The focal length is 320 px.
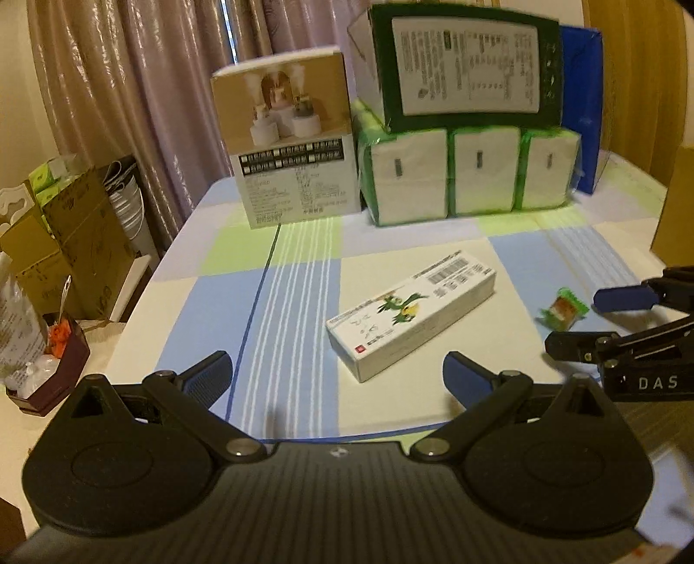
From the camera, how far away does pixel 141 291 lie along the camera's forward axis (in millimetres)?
1006

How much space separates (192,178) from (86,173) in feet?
1.723

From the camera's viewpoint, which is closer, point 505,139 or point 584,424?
point 584,424

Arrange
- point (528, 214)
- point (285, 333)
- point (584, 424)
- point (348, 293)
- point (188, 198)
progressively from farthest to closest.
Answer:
point (188, 198), point (528, 214), point (348, 293), point (285, 333), point (584, 424)

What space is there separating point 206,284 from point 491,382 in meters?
0.276

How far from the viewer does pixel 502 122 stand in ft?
0.878

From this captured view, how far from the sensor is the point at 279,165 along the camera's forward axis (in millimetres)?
322

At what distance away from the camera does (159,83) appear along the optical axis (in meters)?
0.994

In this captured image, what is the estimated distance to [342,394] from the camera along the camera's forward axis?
0.193 m

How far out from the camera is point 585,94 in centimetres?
26.6

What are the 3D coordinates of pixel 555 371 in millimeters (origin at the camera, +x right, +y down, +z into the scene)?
(144, 64, 174)

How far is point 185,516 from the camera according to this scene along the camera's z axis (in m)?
0.038

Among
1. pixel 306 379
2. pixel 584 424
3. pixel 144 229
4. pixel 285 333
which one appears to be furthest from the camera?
pixel 144 229

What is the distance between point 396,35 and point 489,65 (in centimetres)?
9.3

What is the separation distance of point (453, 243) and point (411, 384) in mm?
158

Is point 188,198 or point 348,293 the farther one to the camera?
point 188,198

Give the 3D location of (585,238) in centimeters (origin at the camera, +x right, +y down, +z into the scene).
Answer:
(26.3, -3.9, 27.1)

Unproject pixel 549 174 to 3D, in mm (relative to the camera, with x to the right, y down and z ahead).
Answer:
(235, -113, 294)

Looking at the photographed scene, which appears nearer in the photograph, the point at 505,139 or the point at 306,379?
the point at 306,379

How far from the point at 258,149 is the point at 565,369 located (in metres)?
0.334

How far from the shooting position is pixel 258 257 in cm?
32.2

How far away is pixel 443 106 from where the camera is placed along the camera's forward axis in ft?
0.854

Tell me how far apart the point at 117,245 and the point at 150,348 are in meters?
0.965
